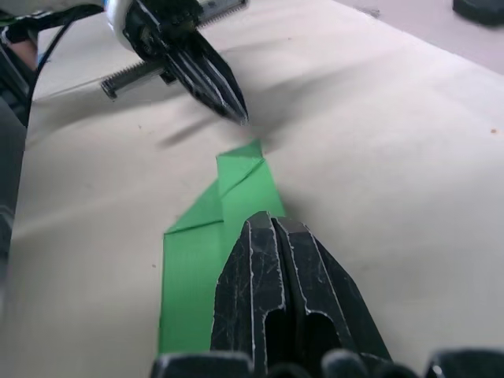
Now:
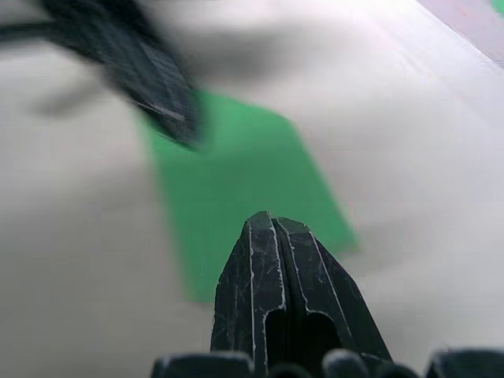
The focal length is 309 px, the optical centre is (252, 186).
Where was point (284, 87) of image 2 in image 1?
[368, 175]
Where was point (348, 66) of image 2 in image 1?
[428, 145]
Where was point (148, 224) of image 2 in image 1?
hidden
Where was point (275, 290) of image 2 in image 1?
on the gripper
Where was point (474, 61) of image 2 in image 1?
out of view
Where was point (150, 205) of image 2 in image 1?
hidden
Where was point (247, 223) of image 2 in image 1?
on the gripper
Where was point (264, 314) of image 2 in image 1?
on the gripper
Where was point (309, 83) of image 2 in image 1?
[392, 168]
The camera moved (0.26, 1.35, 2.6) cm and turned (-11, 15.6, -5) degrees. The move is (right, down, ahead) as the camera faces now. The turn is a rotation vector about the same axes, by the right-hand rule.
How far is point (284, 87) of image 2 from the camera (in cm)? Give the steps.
In image 1: (368, 175)
Lens distortion: small
Corrected for the turn = (368, 175) rotated by (11, -15.6, 5) degrees = (283, 123)
Shift in y = 123 − 87 = 36 px
Pixels from centre = 123 − 186 = -63 px
Depth = (focal length × move down − pixels from centre × move ahead) ÷ shift = (309 × 1.35 − (-63) × 2.6) ÷ 36 = (417.15 − (-163.8)) ÷ 36 = 580.95 ÷ 36 = 16.1 cm
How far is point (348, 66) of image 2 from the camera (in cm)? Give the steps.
In image 1: (428, 145)
Lens distortion: small
Corrected for the turn = (428, 145) rotated by (11, -15.6, 5) degrees = (339, 101)
Shift in y = 101 − 66 = 35 px
Pixels from centre = 101 − 186 = -85 px
Depth = (focal length × move down − pixels from centre × move ahead) ÷ shift = (309 × 1.35 − (-85) × 2.6) ÷ 35 = (417.15 − (-221)) ÷ 35 = 638.15 ÷ 35 = 18.2 cm
